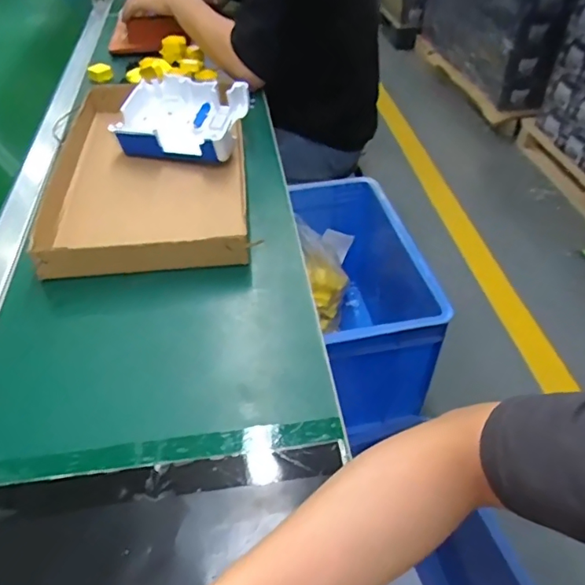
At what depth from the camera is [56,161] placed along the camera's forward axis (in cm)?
77.8

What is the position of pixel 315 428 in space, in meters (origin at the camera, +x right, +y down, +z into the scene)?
(0.021, 0.122, 0.465)

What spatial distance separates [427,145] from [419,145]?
65 millimetres

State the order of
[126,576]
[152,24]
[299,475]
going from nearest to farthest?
[126,576] < [299,475] < [152,24]

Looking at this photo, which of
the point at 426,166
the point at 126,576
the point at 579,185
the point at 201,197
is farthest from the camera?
the point at 426,166

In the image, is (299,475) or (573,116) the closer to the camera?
(299,475)

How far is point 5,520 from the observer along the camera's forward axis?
41.1cm

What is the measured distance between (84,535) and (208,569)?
0.104 metres

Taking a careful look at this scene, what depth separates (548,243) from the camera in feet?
5.899

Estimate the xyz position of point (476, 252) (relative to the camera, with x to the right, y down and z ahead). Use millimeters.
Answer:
(653, -144, 1844)

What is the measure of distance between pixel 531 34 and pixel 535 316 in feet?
4.235

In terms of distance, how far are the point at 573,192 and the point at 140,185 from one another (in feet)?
5.684

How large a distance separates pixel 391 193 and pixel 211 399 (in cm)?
185.9

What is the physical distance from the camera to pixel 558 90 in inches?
82.88

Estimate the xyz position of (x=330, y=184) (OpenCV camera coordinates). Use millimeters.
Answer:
(77, -217, 1042)

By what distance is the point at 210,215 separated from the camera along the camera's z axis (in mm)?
758

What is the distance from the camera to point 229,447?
17.78 inches

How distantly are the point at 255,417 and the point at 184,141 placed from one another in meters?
0.498

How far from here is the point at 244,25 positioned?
128.3 cm

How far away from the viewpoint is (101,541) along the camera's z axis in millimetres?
399

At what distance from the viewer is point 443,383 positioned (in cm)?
230.6

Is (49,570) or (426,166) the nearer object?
(49,570)

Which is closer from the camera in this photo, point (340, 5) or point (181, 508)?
point (181, 508)
